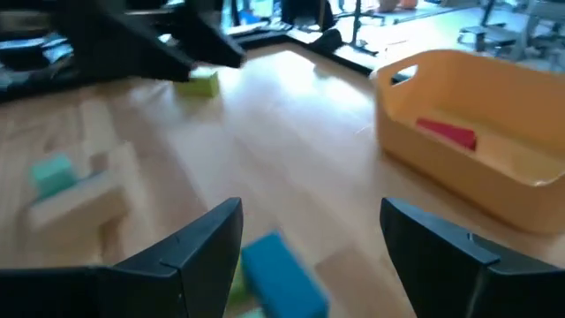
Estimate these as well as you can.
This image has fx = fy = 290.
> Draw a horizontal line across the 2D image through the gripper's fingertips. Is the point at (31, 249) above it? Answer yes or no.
No
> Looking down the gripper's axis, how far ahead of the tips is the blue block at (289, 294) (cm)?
Approximately 3.1 centimetres
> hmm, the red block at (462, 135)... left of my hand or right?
Right
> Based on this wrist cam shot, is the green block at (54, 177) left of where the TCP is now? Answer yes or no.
Yes
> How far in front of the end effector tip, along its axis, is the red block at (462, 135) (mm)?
Approximately 197 millimetres
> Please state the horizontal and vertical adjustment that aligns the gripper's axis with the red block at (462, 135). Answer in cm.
17.2 centimetres right, 2.7 centimetres down
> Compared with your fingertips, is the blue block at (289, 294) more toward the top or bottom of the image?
Bottom
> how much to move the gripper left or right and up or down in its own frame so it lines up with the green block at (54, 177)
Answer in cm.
21.8 centimetres left, 4.8 centimetres down
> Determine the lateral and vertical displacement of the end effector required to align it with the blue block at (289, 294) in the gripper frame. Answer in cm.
1.0 centimetres left, 7.5 centimetres down
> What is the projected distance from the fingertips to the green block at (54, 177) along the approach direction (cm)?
Approximately 13.4 centimetres
